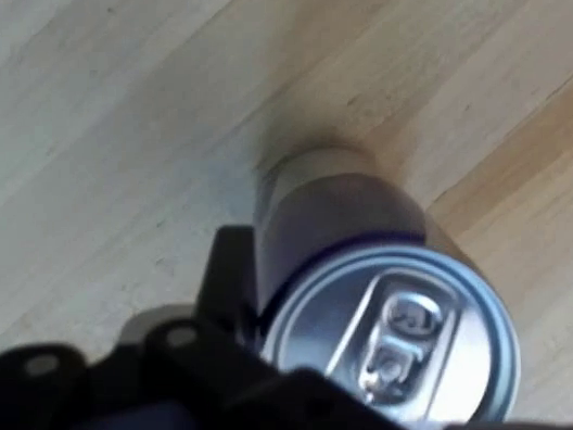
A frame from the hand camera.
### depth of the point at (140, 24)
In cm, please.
27.2

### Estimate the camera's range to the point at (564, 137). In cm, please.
28.1

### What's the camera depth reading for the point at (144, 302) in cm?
29.3

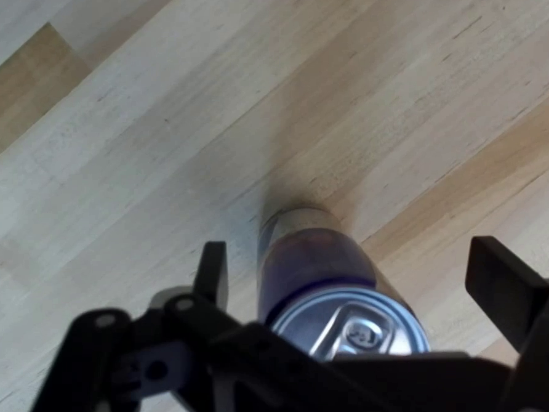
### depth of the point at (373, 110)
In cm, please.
25.2

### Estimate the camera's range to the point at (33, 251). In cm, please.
25.9

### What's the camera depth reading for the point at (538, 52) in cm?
25.0

